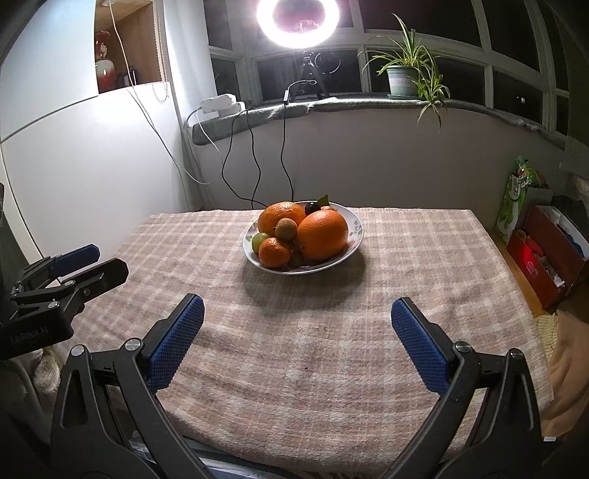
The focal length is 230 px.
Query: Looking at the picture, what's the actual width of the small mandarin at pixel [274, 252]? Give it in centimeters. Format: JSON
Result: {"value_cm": 4.0}
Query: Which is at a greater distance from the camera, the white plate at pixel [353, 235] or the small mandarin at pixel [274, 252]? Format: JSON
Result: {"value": "white plate"}
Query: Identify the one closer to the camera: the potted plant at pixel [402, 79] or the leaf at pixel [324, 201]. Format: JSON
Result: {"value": "leaf"}
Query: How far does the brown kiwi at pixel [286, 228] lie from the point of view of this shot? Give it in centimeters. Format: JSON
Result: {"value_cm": 28.6}
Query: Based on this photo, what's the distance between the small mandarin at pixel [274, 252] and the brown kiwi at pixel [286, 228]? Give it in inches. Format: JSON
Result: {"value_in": 1.4}
